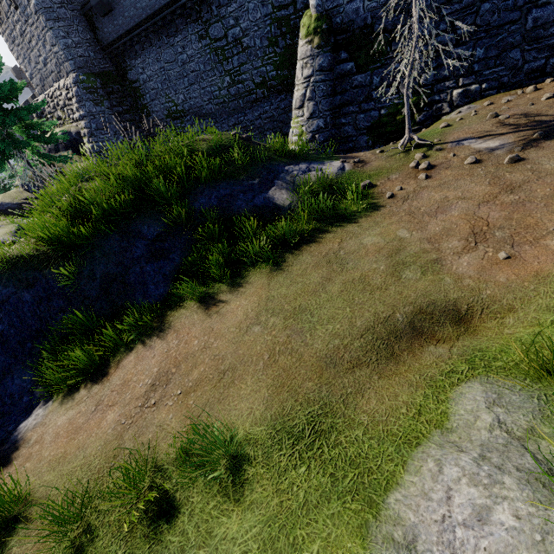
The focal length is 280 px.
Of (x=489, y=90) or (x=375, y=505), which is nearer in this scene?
(x=375, y=505)

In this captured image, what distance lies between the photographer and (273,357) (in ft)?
15.8

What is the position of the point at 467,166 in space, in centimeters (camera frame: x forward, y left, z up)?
(740, -507, 295)

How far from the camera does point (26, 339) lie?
7.11 metres

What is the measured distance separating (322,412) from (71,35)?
30.9 m

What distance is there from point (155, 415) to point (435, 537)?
436 centimetres

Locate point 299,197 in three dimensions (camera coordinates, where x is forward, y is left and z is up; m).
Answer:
(8.48, -0.68, 2.42)

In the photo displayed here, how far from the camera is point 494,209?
5723 millimetres

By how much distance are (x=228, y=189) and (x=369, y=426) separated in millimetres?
7339

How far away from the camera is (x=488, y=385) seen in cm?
331

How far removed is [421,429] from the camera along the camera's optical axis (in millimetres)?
3180

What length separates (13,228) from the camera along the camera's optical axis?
13.9m

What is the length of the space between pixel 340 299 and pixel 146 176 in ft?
22.6

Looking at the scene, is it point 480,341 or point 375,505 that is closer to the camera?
point 375,505

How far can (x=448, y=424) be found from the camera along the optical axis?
3.08 m

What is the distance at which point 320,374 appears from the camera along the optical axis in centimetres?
433

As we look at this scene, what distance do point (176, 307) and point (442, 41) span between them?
44.8 feet

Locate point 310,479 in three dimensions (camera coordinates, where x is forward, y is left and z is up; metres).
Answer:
(3.24, -0.39, -2.37)

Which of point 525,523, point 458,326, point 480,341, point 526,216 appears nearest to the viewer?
point 525,523

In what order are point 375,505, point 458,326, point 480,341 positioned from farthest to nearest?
point 458,326, point 480,341, point 375,505

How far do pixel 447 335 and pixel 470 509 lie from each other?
2.49 metres

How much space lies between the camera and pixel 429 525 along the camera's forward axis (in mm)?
2424

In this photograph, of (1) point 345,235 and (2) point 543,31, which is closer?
(1) point 345,235
